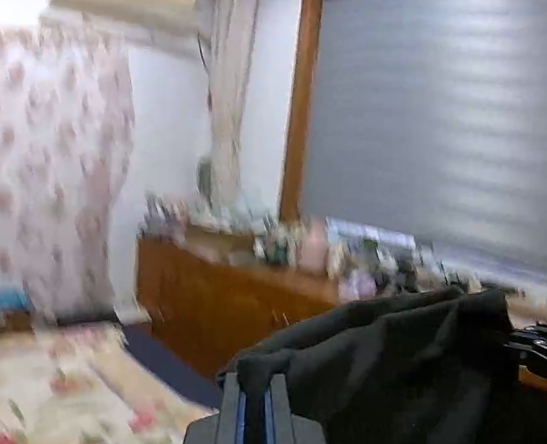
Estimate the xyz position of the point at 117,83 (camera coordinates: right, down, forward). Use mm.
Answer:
(-834, -785, 1992)

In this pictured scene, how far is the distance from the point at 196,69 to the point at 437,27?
1.460 metres

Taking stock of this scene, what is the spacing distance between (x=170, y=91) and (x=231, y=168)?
24.77 inches

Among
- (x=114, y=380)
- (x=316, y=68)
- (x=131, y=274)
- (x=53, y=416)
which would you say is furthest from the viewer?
(x=131, y=274)

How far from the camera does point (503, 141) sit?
1.448 m

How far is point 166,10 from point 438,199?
1.698 meters

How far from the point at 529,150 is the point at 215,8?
73.89 inches

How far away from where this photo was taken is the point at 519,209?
141.6cm

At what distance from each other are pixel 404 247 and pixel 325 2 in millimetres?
1391

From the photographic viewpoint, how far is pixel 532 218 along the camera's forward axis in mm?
1379

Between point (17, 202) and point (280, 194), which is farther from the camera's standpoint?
point (280, 194)

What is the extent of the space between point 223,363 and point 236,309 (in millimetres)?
298

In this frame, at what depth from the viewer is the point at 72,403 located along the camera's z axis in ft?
3.045

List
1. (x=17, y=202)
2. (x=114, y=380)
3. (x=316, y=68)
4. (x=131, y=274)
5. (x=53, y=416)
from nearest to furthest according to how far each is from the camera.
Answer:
1. (x=53, y=416)
2. (x=114, y=380)
3. (x=17, y=202)
4. (x=316, y=68)
5. (x=131, y=274)

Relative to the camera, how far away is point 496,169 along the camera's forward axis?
4.842 ft

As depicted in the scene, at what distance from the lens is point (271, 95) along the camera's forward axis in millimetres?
2155

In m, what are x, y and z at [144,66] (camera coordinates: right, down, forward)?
(-0.722, -0.922, 2.119)

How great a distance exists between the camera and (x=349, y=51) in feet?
6.273

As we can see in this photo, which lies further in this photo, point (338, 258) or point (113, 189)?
point (113, 189)

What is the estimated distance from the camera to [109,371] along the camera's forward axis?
114.2 cm

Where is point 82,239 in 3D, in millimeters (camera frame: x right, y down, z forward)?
(-1012, 68, 1967)

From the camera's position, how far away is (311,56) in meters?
2.024
